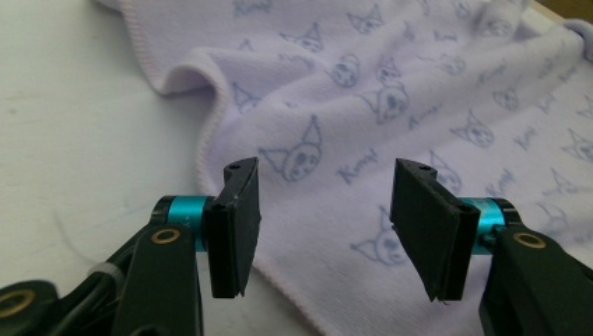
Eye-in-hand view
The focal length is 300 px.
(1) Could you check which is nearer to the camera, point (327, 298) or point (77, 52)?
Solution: point (327, 298)
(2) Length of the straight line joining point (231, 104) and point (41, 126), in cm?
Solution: 8.4
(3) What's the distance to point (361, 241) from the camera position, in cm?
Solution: 13.4
